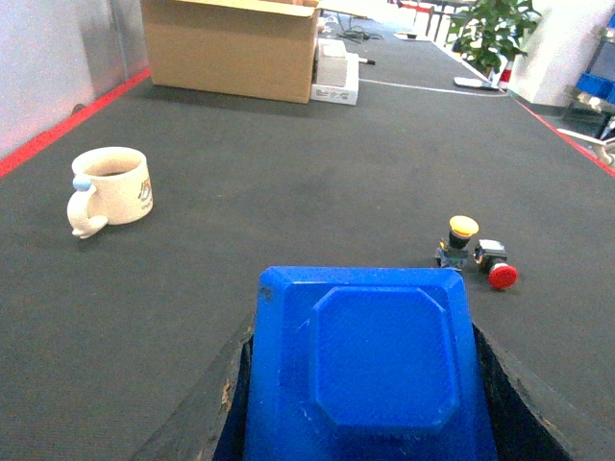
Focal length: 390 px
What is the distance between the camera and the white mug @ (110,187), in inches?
The camera is 21.2 in from the white mug @ (110,187).
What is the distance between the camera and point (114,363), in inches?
The camera is 15.8 in from point (114,363).
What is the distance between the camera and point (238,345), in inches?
The camera is 3.0 in from point (238,345).
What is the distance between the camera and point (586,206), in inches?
The camera is 32.0 in from point (586,206).
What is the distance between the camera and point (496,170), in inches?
The camera is 35.7 in from point (496,170).
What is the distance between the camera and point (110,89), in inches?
The camera is 42.6 in from point (110,89).
